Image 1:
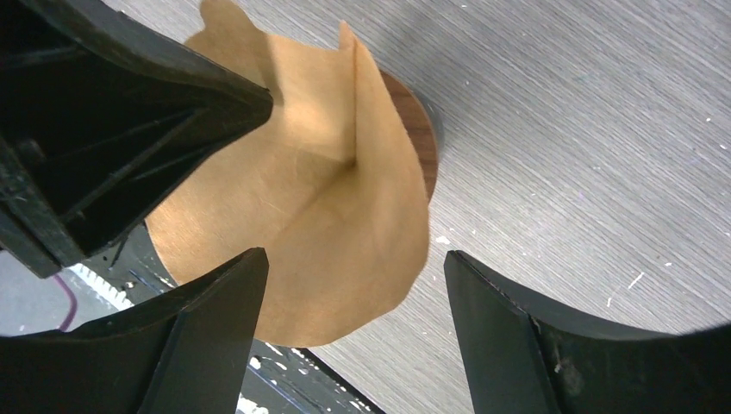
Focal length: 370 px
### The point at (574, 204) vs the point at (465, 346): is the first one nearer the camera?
No.

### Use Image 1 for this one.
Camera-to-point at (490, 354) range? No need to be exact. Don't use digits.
Ten centimetres.

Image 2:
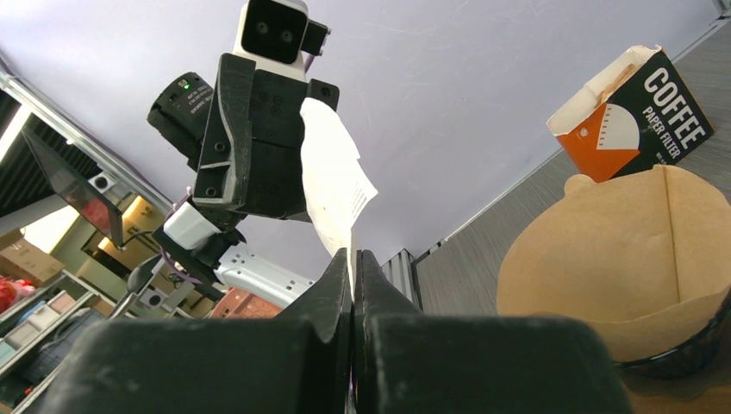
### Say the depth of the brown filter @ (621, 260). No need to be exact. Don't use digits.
Twenty centimetres.

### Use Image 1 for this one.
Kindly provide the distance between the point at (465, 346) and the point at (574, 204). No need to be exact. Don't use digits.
Twenty-two centimetres.

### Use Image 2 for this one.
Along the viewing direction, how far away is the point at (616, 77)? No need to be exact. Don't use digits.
Forty-six centimetres.

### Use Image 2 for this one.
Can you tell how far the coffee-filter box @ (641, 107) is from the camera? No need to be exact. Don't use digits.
Forty-two centimetres.

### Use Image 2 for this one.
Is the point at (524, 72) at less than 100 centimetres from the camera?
Yes.

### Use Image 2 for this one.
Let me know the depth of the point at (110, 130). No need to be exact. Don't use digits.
Seventy-five centimetres.

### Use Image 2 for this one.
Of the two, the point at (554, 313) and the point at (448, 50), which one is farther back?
The point at (448, 50).

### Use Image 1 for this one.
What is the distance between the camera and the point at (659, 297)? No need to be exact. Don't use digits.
Twenty-nine centimetres.

